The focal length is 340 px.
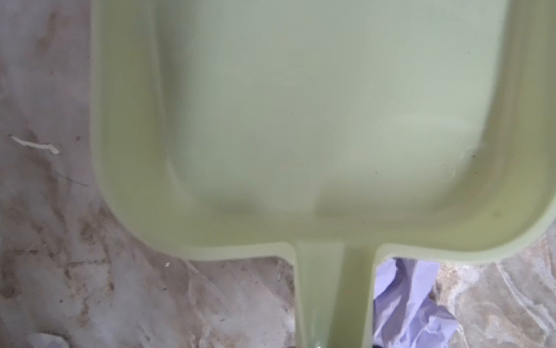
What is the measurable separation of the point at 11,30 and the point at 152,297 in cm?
10.7

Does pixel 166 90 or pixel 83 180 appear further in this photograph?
pixel 83 180

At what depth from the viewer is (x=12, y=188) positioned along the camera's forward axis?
6.09 inches

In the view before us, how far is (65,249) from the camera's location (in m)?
0.158

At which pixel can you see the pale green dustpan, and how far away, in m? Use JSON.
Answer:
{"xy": [324, 68], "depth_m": 0.108}

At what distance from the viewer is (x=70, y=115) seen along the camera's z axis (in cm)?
14.1

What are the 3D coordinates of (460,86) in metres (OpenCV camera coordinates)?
(0.059, -0.026, 0.101)

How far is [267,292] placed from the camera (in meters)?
0.144

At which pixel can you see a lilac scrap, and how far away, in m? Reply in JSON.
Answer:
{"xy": [418, 330], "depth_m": 0.119}

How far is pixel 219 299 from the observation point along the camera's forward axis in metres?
0.149

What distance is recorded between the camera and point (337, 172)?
109 millimetres

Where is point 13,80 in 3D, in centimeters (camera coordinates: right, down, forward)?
(-9.5, -3.2, 14.2)

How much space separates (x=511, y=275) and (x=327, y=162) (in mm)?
87

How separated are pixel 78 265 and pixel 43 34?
0.086 metres

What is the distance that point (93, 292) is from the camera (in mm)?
161

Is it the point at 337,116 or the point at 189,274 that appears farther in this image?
the point at 189,274

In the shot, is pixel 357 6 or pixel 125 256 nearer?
pixel 357 6

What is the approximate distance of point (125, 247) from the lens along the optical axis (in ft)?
0.498
